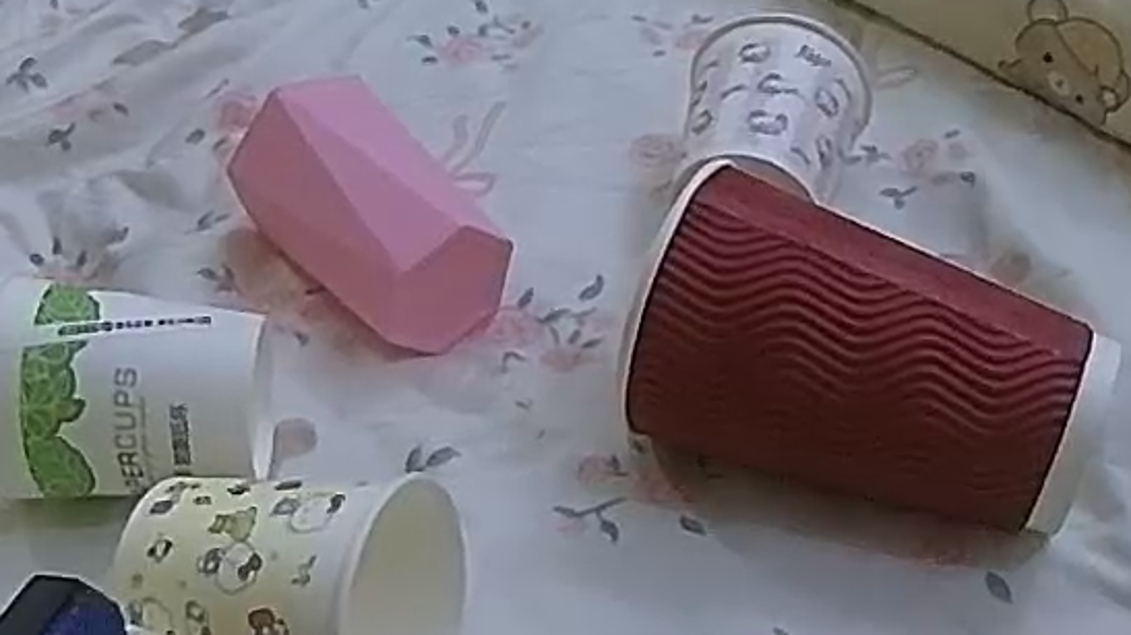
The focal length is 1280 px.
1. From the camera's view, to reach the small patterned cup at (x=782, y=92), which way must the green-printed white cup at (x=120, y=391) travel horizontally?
Right
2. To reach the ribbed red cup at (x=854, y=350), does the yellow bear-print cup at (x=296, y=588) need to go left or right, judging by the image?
Right
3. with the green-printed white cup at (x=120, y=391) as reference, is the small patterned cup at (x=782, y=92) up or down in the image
Up
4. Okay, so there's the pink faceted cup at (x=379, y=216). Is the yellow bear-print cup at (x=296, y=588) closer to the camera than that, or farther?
Closer
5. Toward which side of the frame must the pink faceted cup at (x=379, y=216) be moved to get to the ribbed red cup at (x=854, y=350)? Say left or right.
Right
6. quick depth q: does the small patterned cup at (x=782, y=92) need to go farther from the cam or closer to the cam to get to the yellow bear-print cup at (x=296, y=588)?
Closer
